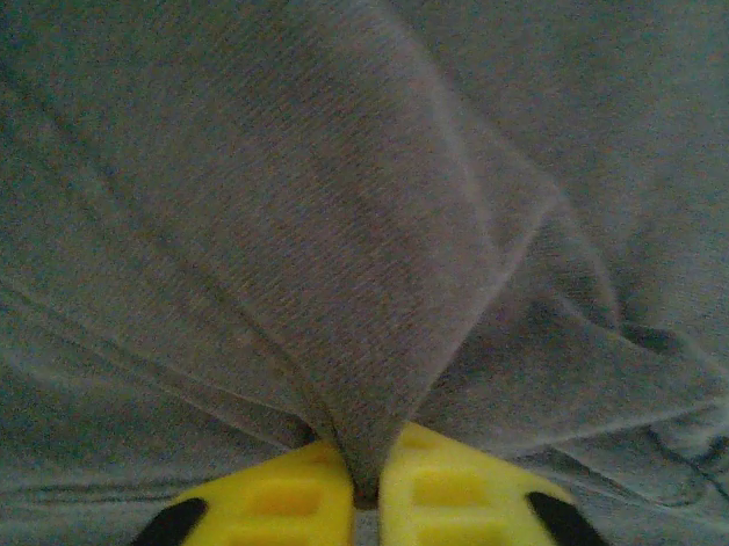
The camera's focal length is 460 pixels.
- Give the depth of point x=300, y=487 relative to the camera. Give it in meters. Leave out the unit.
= 0.070
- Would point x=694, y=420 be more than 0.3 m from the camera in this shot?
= no
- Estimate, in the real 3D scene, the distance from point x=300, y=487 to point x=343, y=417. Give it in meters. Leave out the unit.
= 0.021
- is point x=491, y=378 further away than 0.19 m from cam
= no
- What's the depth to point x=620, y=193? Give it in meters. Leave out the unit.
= 0.099
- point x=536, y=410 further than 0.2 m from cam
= no
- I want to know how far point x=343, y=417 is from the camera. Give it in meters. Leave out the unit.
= 0.089
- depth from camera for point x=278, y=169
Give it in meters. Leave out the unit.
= 0.082
